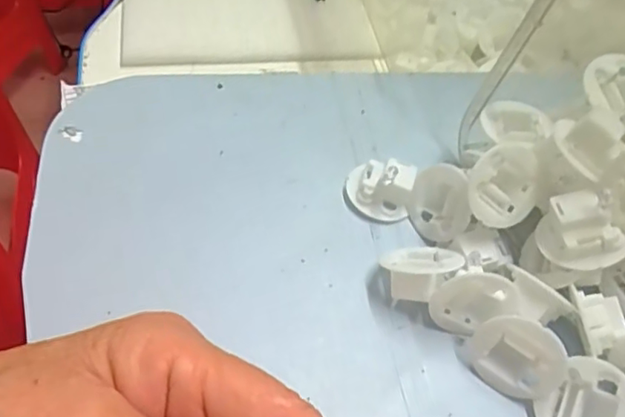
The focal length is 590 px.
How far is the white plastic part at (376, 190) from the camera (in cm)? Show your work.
Endpoints: (344, 189), (413, 189)
True size ≈ 3.1 cm
Size in pixels = 413 - 344 = 69 px
Distance from the camera = focal length · true size / size in pixels = 590 · 3.1 / 69 = 26.5 cm
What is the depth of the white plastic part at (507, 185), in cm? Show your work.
Endpoints: (503, 142), (503, 228)
True size ≈ 3.5 cm
Size in pixels = 228 - 142 = 86 px
Distance from the camera = focal length · true size / size in pixels = 590 · 3.5 / 86 = 24.0 cm
